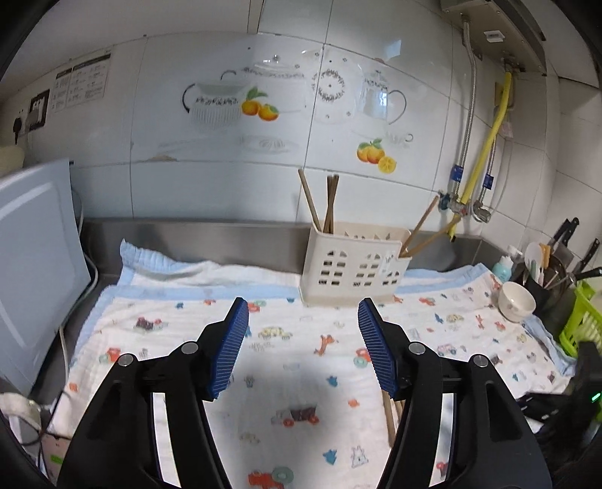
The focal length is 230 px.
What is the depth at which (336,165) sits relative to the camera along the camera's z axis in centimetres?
41.9

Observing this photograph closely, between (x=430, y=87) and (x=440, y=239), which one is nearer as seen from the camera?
(x=430, y=87)

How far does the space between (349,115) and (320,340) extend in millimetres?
393

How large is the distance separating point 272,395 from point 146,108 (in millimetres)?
477

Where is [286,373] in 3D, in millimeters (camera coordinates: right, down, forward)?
(-22, 168, 267)

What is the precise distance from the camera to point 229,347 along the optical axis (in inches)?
3.28

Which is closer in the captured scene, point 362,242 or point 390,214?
point 362,242

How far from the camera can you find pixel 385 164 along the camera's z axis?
1.449 ft

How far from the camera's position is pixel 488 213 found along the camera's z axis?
1.573ft

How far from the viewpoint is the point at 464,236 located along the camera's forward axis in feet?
1.92

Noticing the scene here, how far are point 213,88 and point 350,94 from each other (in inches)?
9.57

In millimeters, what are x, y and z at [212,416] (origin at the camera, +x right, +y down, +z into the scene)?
(-100, 192, 189)

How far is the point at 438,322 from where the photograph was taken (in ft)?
1.27

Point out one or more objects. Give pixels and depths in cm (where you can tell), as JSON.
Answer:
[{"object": "grey appliance", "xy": [34, 271]}, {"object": "cream utensil holder", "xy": [354, 263], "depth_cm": 36.8}, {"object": "patterned cloth", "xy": [286, 361], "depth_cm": 28.5}, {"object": "white bowl", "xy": [516, 301]}, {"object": "green rack", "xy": [581, 320]}]

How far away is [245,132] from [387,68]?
312 millimetres

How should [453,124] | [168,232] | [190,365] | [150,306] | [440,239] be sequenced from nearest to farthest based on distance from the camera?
[190,365] → [150,306] → [168,232] → [453,124] → [440,239]

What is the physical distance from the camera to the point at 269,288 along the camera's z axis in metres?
0.42

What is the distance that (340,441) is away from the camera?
0.19 m
